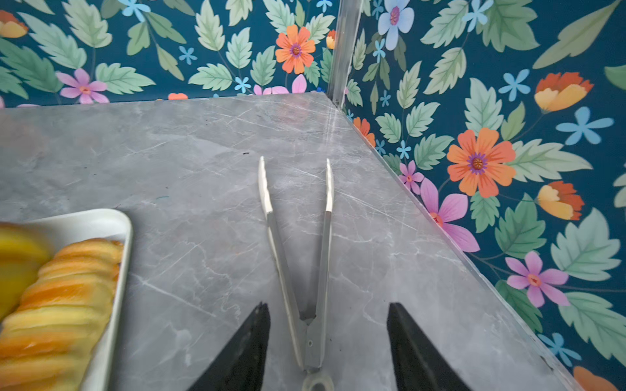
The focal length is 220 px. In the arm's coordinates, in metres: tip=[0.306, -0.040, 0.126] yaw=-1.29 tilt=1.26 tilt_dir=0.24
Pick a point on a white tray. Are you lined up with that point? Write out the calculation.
White tray: pixel (70, 228)
Spot straight below the gripper: (309, 367)
Offset right in the picture: about -0.241 m
Offset up in the picture: about 0.099 m
Picture right, in the arm's axes = (cos(yaw), sin(yaw)) = (cos(-1.29), sin(-1.29)) = (0.277, -0.961)
Picture up, in the arm's axes = (-sin(yaw), cos(yaw)) = (0.961, 0.277)
Move = offset right * picture right + offset up * picture up = -0.241 * (0.277, -0.961) + 0.099 * (0.961, 0.277) = (0.028, 0.259) m
Goal = tip + move = (0.306, -0.040) + (0.028, 0.259) = (0.334, 0.219) m
Length of the move = sqrt(0.028^2 + 0.259^2) = 0.261 m
Lined up (within 0.02 m)? 0.261 >= 0.02, so no
